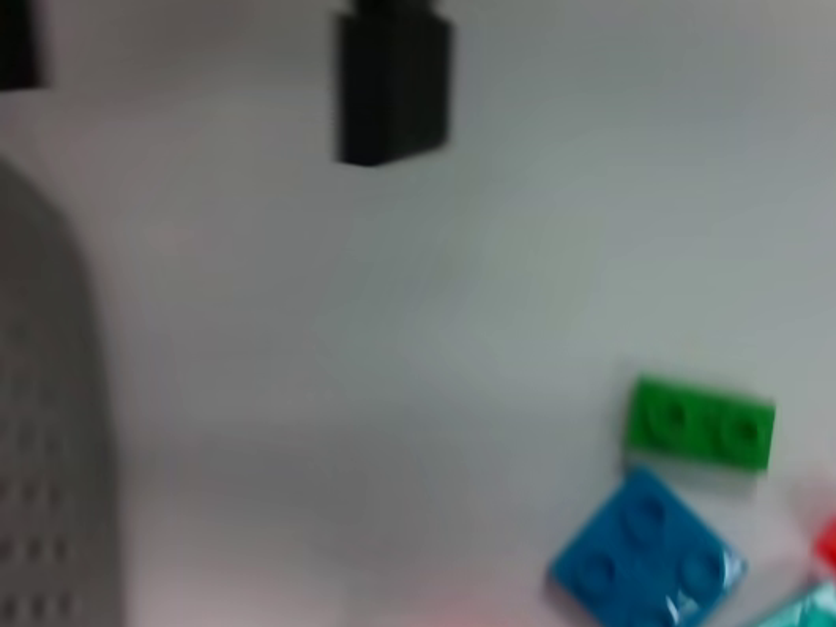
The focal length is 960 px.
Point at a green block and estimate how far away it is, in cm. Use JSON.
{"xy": [682, 422], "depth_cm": 21.2}
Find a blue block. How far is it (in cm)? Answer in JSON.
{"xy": [647, 566], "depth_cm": 20.6}
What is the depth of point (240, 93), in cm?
24.0
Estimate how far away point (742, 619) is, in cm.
21.3
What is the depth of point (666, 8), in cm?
24.1
